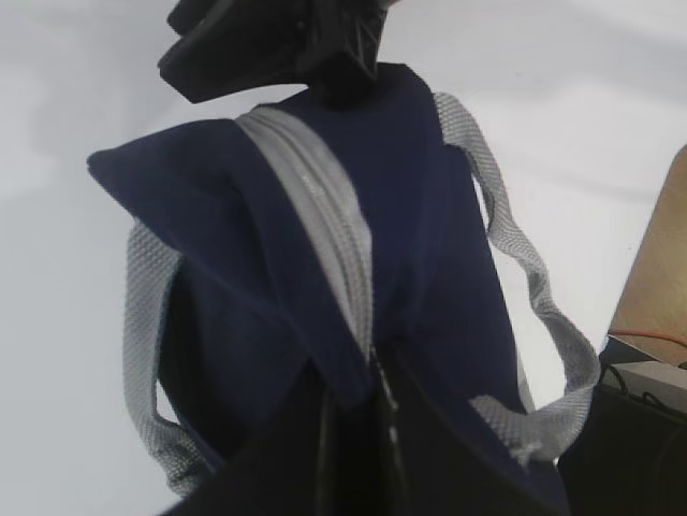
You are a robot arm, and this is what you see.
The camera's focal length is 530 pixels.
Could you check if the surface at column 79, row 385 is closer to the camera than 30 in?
Yes
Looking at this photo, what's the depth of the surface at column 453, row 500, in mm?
Approx. 63 mm
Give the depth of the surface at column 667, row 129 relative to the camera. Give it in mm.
Approx. 405 mm
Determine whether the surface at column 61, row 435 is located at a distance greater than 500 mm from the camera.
No
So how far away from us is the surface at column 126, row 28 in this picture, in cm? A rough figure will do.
Approx. 41 cm
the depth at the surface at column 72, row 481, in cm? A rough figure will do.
Approx. 34 cm
